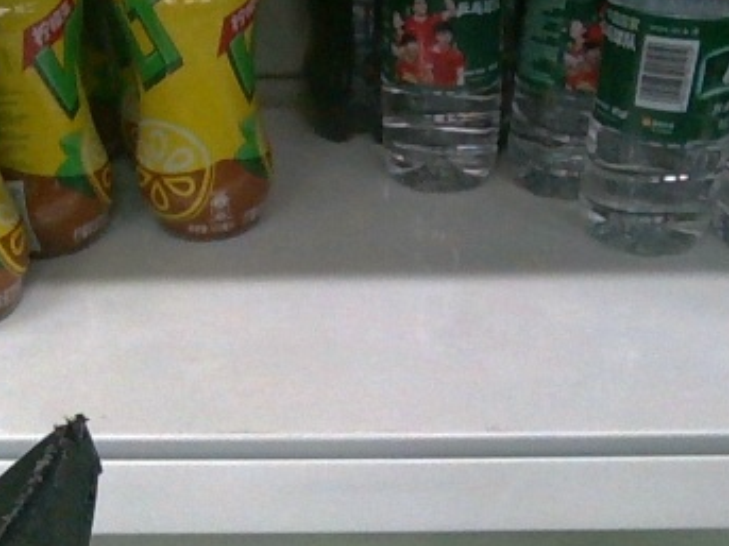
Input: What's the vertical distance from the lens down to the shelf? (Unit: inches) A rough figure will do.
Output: 8 in
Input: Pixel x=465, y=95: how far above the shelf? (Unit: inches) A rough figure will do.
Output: 2 in
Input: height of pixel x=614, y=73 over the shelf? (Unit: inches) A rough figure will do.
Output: 3 in
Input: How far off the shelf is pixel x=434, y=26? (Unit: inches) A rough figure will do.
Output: 4 in
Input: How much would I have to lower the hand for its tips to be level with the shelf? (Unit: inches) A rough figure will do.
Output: 5 in
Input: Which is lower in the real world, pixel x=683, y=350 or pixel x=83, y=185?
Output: pixel x=683, y=350
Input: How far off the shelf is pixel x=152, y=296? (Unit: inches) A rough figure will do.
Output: 0 in
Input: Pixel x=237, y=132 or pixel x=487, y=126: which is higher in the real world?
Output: pixel x=237, y=132
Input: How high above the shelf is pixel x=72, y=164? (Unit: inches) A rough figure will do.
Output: 2 in
